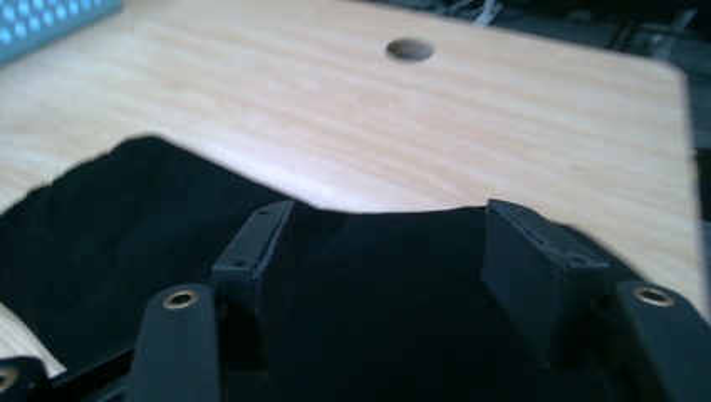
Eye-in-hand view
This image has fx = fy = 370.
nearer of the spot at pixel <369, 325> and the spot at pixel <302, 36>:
the spot at pixel <369, 325>
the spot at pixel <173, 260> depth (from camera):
22.0 centimetres
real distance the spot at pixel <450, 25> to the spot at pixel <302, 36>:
16.9 centimetres
